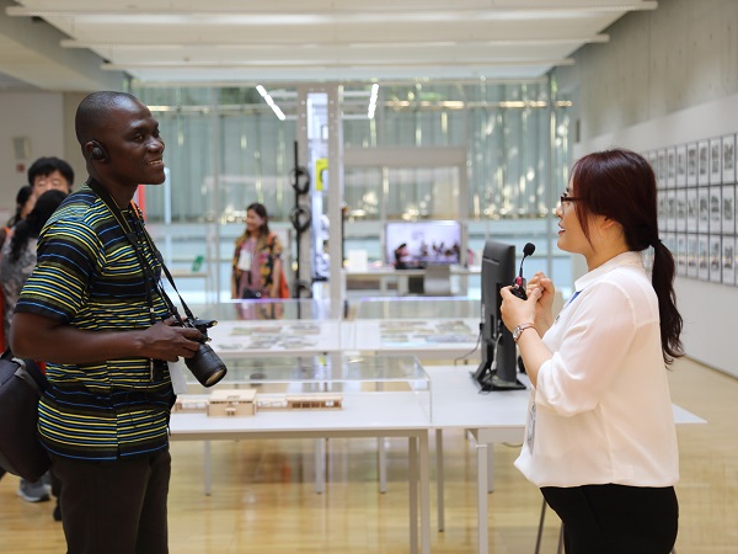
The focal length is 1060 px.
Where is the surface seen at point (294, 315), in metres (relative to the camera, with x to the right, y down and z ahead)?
(-0.49, 0.26, 7.06)

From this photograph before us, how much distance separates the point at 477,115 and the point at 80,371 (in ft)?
55.0

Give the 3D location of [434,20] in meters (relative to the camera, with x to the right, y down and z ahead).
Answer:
(0.76, -2.98, 12.37)

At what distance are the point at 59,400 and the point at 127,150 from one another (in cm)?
53

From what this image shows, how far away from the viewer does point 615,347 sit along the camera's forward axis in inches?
84.8

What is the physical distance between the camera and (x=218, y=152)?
17.7m

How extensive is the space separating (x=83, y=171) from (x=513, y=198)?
24.0 ft

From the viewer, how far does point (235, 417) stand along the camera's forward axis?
12.6ft

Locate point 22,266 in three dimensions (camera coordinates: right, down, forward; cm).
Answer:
(-159, -5, 486)

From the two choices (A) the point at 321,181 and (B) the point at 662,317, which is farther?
(A) the point at 321,181

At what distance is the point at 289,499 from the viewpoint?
5.49 m

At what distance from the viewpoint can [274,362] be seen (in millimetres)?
4299

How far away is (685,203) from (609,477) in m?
9.47

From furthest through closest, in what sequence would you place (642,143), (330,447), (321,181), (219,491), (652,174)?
1. (642,143)
2. (321,181)
3. (330,447)
4. (219,491)
5. (652,174)

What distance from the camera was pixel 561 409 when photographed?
7.09 feet

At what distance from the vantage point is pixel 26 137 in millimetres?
15688

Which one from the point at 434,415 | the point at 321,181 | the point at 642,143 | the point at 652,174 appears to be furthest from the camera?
the point at 642,143

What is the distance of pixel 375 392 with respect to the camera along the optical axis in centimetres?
407

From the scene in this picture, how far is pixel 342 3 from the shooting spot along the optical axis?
34.9ft

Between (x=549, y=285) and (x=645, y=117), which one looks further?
(x=645, y=117)

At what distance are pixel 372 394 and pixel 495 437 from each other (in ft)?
1.98

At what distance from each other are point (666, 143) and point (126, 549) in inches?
411

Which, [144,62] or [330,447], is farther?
[144,62]
